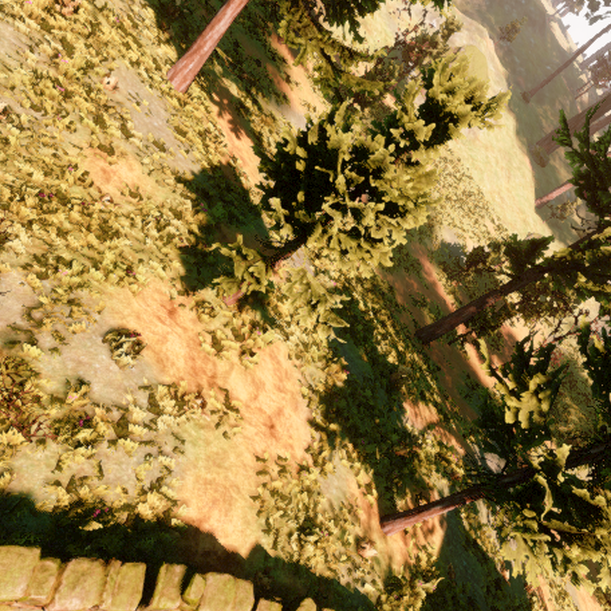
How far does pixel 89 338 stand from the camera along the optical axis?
22.1ft

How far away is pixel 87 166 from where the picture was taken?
8.97 metres

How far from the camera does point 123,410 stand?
631 cm

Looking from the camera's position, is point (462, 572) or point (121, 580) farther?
point (462, 572)

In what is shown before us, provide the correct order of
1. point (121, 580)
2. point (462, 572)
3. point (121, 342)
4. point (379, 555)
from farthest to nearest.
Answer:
point (462, 572) → point (379, 555) → point (121, 342) → point (121, 580)

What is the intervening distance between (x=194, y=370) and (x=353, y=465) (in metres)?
4.38

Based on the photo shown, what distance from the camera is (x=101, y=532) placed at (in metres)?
5.19

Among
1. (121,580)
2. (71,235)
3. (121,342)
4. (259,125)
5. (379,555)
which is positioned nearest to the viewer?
(121,580)

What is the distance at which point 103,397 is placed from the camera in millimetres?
6295

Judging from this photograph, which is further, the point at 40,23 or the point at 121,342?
the point at 40,23

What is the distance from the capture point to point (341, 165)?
686 cm

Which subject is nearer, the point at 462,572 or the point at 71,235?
the point at 71,235

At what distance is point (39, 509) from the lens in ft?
16.3

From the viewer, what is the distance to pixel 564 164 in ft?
174

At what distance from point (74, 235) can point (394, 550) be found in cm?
901

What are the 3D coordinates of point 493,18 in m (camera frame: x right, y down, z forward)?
(24.24, -36.25, 58.36)

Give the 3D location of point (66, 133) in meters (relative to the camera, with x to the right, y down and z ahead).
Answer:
(-4.71, -3.33, 9.14)

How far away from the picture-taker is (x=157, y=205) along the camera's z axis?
960 centimetres

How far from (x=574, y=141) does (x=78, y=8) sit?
2436 inches

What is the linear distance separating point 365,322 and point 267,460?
304 inches

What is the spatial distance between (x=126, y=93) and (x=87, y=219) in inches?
186

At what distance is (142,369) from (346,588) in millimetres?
5442

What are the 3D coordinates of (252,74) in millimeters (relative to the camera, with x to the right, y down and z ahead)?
(-2055, -9061, 18368)
